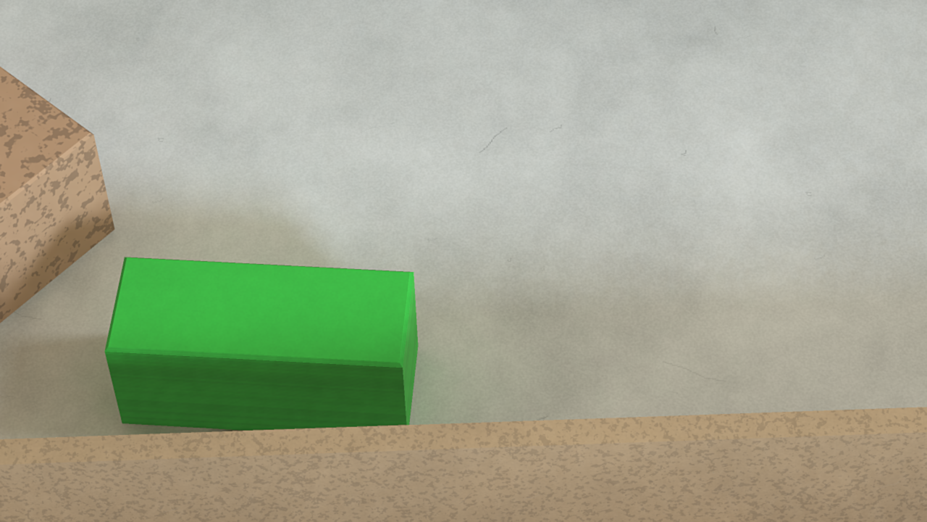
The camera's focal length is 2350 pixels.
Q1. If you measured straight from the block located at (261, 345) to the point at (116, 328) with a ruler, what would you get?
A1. 1.6 inches

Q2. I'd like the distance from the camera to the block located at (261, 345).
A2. 25.8 inches

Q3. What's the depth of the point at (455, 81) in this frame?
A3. 30.1 inches

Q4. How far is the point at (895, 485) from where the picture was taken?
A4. 24.0 inches

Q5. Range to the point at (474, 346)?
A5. 27.6 inches

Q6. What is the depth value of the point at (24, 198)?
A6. 26.9 inches

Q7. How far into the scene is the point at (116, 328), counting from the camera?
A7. 26.0 inches

